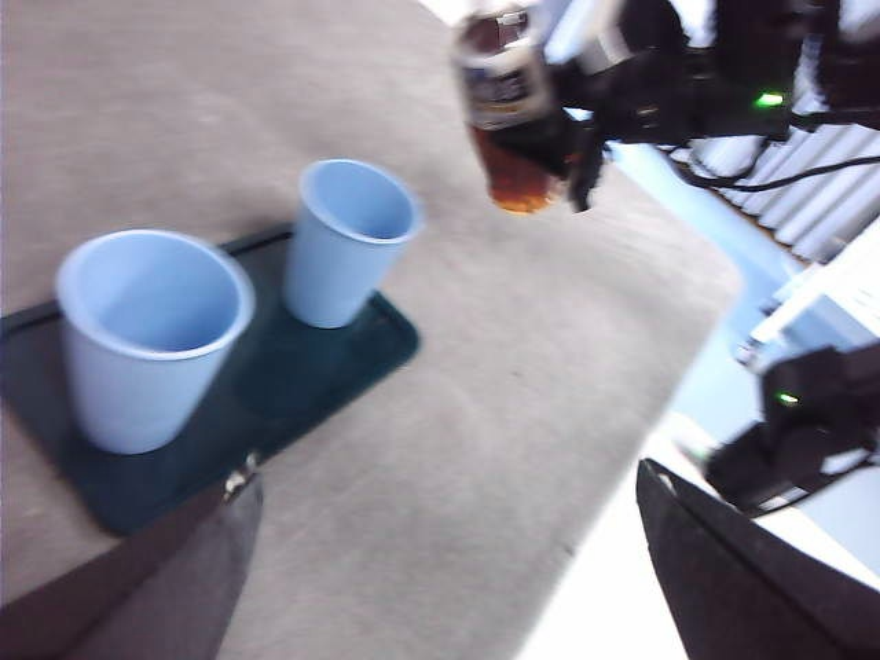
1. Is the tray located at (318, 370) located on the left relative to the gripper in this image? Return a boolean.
true
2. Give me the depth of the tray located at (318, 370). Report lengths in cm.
45.8cm
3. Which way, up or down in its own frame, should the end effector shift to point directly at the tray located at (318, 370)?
down
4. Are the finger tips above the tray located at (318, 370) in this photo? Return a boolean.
false
